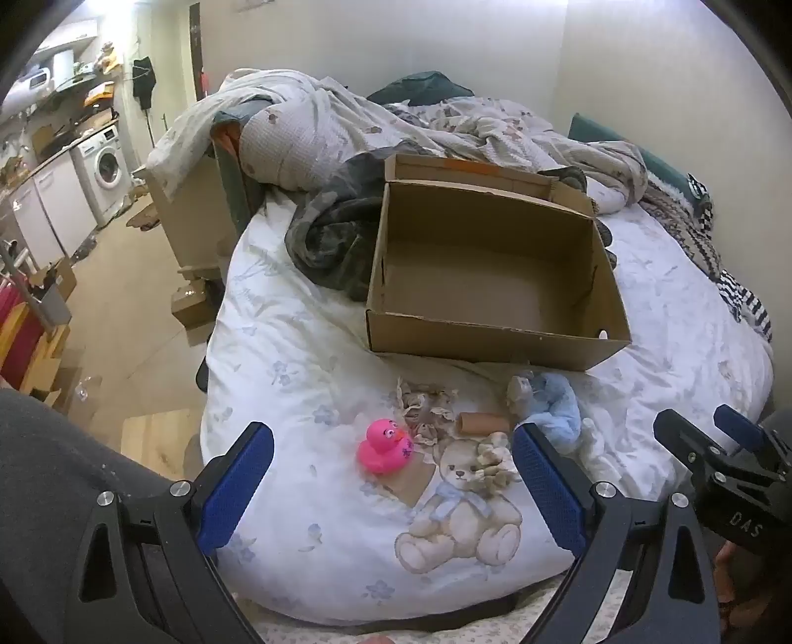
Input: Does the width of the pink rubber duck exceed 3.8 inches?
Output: no
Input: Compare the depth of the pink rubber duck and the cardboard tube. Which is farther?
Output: the cardboard tube
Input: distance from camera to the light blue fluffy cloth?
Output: about 10.2 inches
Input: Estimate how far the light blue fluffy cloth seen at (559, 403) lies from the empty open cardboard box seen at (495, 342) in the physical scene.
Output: about 3.5 inches
